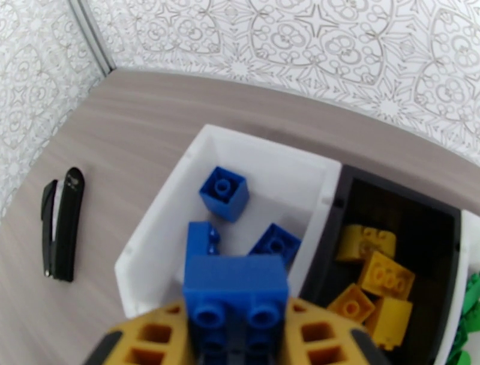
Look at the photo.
When adding a border on one side to centre the yellow brick at (387, 325), which side gets the border, left or right?
Right
Suppose the gripper picks items starting from the bottom of the frame and working up. Which of the blue brick at (224, 193) or the yellow brick at (387, 325) does it pick first?
The yellow brick
If the robot grabbed the blue brick at (224, 193) when it meant to grab the yellow brick at (387, 325), did it err to the left or right?
Left
Which of the yellow brick at (387, 325) or the blue brick at (224, 193) would a wiper moving upward from the image's bottom border reach sooner?
The yellow brick
